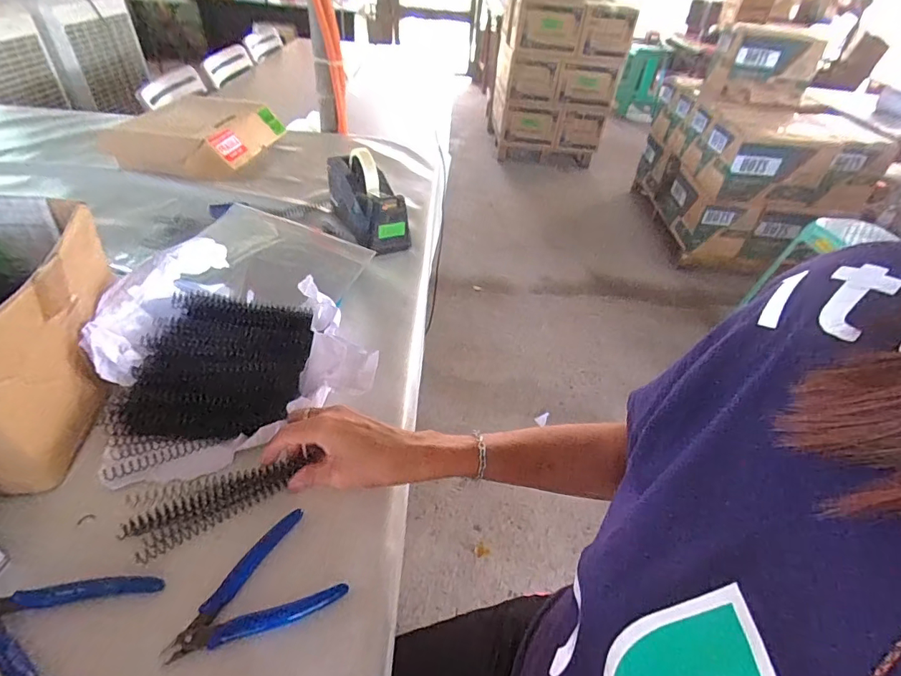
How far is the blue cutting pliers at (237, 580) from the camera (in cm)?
35.6
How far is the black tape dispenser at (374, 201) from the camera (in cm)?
76.4
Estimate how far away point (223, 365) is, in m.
0.46
